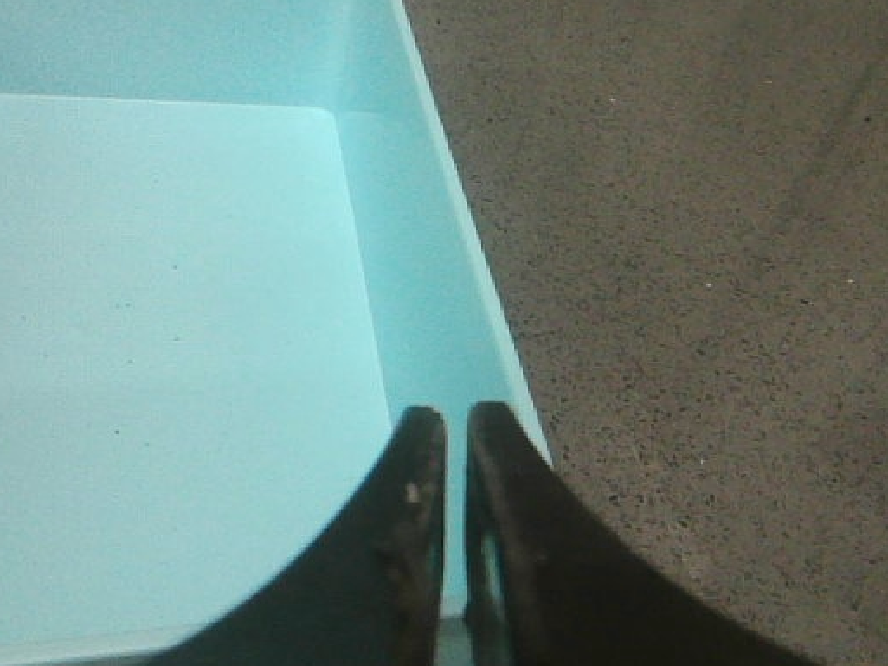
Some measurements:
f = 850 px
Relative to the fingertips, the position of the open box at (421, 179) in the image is higher.
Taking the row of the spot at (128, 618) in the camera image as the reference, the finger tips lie above it.
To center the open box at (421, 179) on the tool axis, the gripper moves 0.8 cm left and 0.0 cm up.
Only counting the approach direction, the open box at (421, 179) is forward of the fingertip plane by 17.3 cm.
